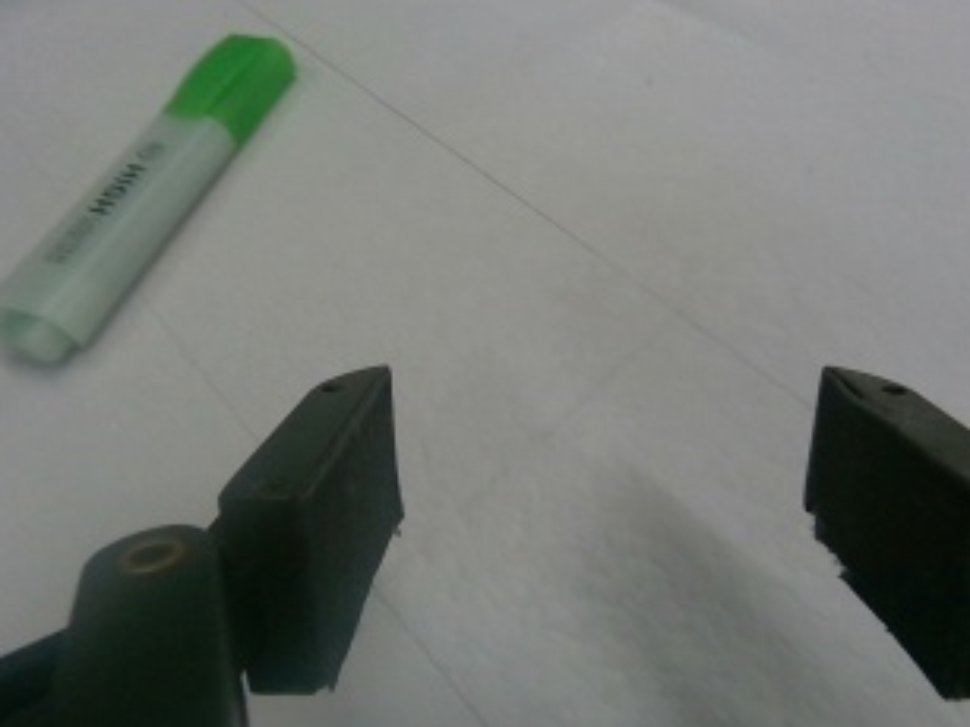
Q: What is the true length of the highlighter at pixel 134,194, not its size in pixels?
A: 12.1 centimeters
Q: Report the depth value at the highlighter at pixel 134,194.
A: 18.5 centimeters
